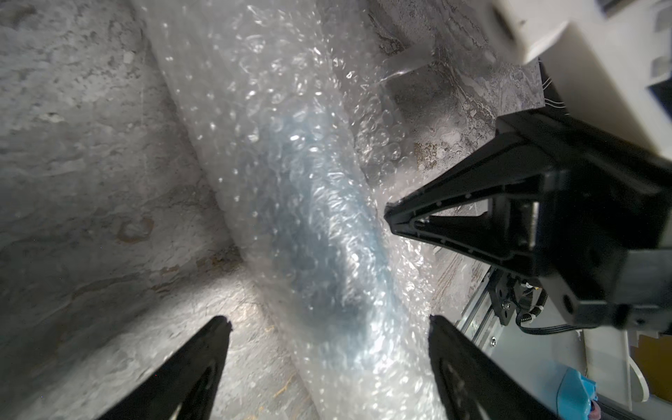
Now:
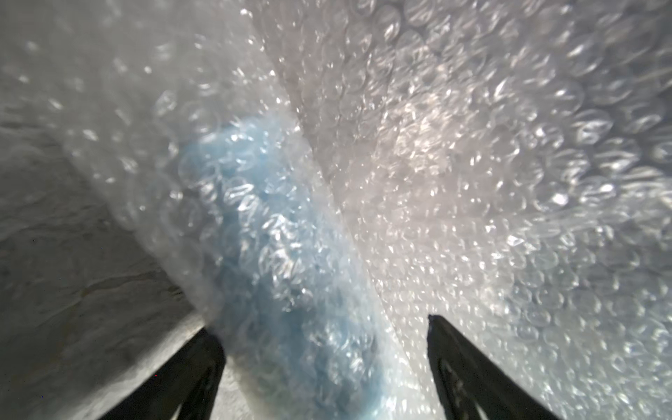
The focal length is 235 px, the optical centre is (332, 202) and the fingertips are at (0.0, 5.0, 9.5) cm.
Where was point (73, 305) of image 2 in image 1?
[64, 306]
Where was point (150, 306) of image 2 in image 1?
[136, 304]
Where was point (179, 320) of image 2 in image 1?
[164, 316]
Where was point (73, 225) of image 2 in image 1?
[60, 235]
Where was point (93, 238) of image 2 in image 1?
[80, 246]
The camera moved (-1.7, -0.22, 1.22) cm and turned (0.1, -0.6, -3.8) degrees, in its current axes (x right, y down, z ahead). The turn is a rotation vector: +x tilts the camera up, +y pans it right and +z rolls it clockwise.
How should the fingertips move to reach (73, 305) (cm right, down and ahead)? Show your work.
Match in image 1: (64, 306)
Lens distortion: small
Without the rotation = (64, 306) rotated by (-0.1, 0.6, 3.8) degrees = (63, 288)
Shift in y = 288 - 305 = -17 px
Pixels from centre = 288 - 202 = 86 px
Depth = (focal length * move down - pixels from centre * move ahead) / shift = (235 * (-0.22) - 86 * 1.22) / (-17) = (-51.7 - 104.92) / (-17) = -156.62 / (-17) = 9.2 cm
Right of the camera ≈ -10.2 cm
Down from the camera ≈ 3.8 cm
From the fingertips = (right, down, depth) - fingertips = (-10.2, 3.8, 9.2) - (0.0, 5.0, 9.5) = (-10.2, -1.2, -0.3) cm
Would the fingertips close on that exact spot? no
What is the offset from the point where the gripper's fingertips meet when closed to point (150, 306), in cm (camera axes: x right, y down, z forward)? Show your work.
Match in image 1: (136, 304)
Lens distortion: small
Without the rotation = (136, 304) rotated by (-0.1, 0.6, 3.8) degrees = (134, 291)
Shift in x = 134 - 150 = -16 px
Pixels from centre = 134 - 332 = -198 px
Depth = (focal length * move right - pixels from centre * move ahead) / shift = (235 * (-1.7) - (-198) * 1.22) / (-16) = (-399.5 - (-241.56)) / (-16) = -157.94 / (-16) = 9.9 cm
Right of the camera ≈ -7.6 cm
Down from the camera ≈ 4.1 cm
From the fingertips = (right, down, depth) - fingertips = (-7.6, 4.1, 9.9) - (0.0, 5.0, 9.5) = (-7.6, -0.9, 0.4) cm
Would the fingertips close on that exact spot? no
